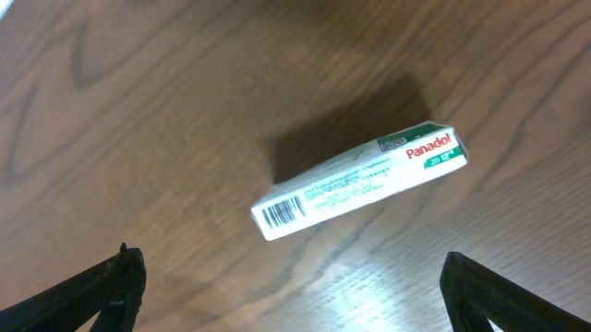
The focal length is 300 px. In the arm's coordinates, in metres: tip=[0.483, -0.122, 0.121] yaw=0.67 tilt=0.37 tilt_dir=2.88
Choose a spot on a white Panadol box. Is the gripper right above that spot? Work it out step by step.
White Panadol box: pixel (419, 153)
Going straight down, the gripper lands at: (324, 207)
Gap right in the picture ≈ 0.049 m
Gap up in the picture ≈ 0.033 m
Picture right, in the arm's axes = (cos(yaw), sin(yaw)) = (cos(0.67), sin(0.67)) = (0.784, 0.621)
Picture up, in the arm's axes = (-sin(yaw), cos(yaw)) = (-0.621, 0.784)
Move = gap right * picture right + gap up * picture up = 0.049 * (0.784, 0.621) + 0.033 * (-0.621, 0.784) = (0.018, 0.056) m
New position = tip + move = (0.483, -0.122) + (0.018, 0.056) = (0.501, -0.066) m
Distance to move = sqrt(0.018^2 + 0.056^2) = 0.059 m
Lined up (within 0.02 m)? 0.059 >= 0.02, so no
